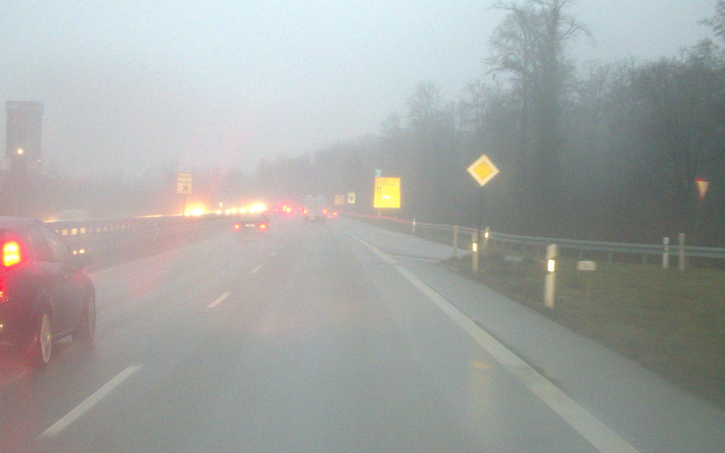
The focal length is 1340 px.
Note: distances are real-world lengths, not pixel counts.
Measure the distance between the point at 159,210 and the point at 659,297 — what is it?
46164mm

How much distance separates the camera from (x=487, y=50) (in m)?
32.8

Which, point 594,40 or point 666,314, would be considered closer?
point 666,314

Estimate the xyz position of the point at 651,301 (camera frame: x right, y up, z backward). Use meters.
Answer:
(5.03, -1.30, -23.39)

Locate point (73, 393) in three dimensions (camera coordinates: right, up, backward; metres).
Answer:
(-2.40, -1.38, -11.12)

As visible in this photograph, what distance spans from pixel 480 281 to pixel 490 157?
3059mm

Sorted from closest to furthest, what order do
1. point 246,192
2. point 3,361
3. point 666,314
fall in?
1. point 3,361
2. point 666,314
3. point 246,192

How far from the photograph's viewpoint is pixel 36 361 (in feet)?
35.4

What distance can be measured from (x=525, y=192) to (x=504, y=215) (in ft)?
2.54

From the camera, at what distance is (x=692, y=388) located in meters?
11.9

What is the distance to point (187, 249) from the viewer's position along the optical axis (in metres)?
67.3

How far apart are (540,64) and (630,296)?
1004cm

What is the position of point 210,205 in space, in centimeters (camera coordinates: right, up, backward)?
(-763, 105, -6756)

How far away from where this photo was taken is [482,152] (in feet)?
109

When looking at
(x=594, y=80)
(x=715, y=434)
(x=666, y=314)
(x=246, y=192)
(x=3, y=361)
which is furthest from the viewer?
(x=246, y=192)

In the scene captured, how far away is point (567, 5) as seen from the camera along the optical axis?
107 ft

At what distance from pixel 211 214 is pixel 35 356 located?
2241 inches

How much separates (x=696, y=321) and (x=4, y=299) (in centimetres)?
1215

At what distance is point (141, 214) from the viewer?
67.1 metres

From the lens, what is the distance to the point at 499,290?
33.1 m

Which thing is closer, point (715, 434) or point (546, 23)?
point (715, 434)

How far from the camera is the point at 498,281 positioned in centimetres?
3308

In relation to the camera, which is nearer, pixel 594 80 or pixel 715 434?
pixel 715 434
